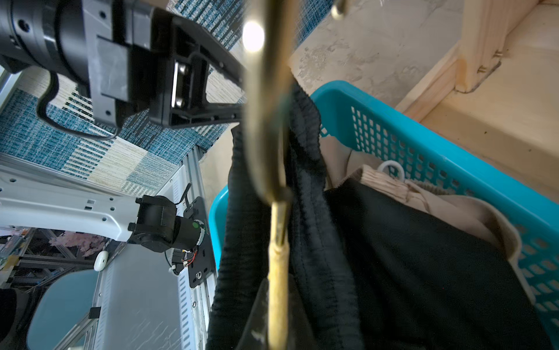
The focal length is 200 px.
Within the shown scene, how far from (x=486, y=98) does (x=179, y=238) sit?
1.753 ft

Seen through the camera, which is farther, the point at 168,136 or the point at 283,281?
the point at 168,136

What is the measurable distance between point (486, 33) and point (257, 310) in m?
0.312

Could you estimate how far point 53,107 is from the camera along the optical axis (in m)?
0.473

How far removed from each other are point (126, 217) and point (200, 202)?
0.616ft

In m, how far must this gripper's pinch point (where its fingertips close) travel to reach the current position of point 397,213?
0.106

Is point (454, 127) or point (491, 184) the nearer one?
point (491, 184)

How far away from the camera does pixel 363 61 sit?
14.95 inches

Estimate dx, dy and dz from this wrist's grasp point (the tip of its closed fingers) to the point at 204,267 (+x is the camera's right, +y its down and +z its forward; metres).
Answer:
(-0.152, 0.133, 0.318)

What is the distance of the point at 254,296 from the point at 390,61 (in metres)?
0.400

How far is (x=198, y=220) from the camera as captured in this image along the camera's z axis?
0.477 meters

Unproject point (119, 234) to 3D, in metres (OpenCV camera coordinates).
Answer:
(-0.269, 0.098, 0.337)

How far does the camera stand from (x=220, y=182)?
1.689 ft

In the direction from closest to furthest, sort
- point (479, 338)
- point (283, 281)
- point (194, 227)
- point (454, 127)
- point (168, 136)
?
point (283, 281) < point (479, 338) < point (454, 127) < point (194, 227) < point (168, 136)

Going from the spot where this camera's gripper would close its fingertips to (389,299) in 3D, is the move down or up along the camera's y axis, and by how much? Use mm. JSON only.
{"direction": "down", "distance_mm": 29}

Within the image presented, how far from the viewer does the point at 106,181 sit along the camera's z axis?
0.633 metres

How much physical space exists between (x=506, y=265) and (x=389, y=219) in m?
0.066

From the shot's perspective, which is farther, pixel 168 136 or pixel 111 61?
pixel 168 136

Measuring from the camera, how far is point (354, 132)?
0.917ft

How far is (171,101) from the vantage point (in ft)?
0.458

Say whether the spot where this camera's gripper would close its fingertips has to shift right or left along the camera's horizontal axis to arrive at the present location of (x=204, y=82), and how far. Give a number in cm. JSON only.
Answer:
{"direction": "left", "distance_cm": 5.5}

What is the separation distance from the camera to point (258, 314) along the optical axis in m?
0.067

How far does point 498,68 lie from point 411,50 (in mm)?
122

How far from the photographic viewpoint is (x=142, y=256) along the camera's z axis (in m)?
0.600

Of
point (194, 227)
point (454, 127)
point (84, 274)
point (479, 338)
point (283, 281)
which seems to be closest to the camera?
point (283, 281)

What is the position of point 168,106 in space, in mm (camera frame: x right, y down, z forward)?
(-77, -45, 141)

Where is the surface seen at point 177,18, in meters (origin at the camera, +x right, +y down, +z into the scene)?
(-0.060, -0.087, 0.119)
